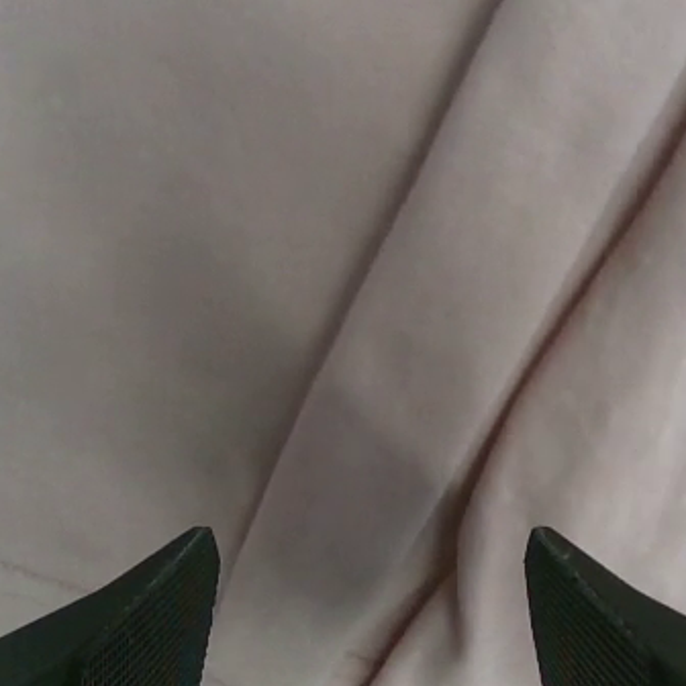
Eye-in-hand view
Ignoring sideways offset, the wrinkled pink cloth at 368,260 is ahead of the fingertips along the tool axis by 4.1 cm.
